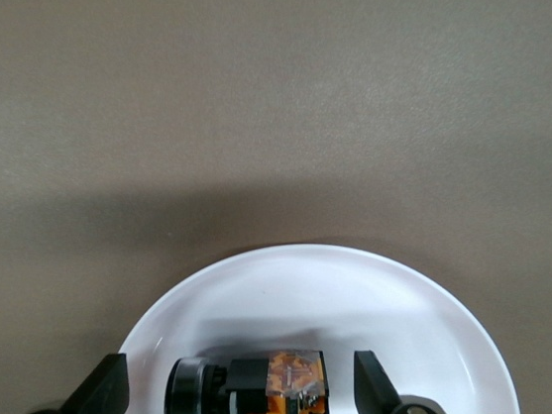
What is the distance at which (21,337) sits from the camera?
185 millimetres

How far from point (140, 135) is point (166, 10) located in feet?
0.181

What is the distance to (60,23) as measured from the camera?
6.63 inches

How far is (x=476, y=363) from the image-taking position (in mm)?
169

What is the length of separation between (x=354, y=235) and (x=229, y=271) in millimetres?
59

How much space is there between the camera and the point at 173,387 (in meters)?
0.155

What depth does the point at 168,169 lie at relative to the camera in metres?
0.174

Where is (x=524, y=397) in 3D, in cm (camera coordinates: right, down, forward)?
(11.9, 9.1, 18.2)

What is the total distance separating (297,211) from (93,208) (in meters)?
0.095

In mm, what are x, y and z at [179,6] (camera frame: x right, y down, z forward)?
(-42, -87, 167)

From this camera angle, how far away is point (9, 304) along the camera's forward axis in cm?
18.3

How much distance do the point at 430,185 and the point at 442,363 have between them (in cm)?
8.2

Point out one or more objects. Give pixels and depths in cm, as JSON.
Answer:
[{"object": "white plate", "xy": [343, 277], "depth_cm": 16.9}, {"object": "orange switch", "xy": [249, 404], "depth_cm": 14.8}]

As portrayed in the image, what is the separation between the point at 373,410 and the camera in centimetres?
12.1

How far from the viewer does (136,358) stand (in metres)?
0.170

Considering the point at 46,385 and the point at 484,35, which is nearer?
the point at 484,35

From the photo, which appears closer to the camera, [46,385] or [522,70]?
[522,70]
